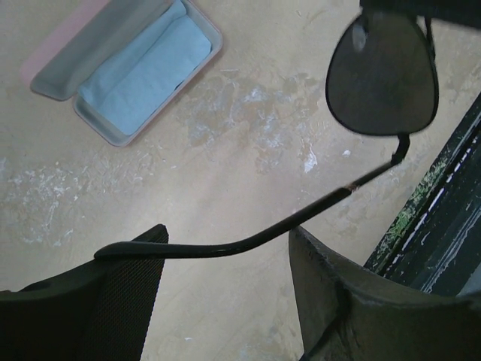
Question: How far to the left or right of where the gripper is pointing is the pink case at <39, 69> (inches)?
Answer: left by 5.8 inches

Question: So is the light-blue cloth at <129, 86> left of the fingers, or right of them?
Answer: left

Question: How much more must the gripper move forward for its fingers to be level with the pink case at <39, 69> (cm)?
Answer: 13.0 centimeters

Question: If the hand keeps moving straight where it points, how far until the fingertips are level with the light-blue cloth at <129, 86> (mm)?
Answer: 199 millimeters

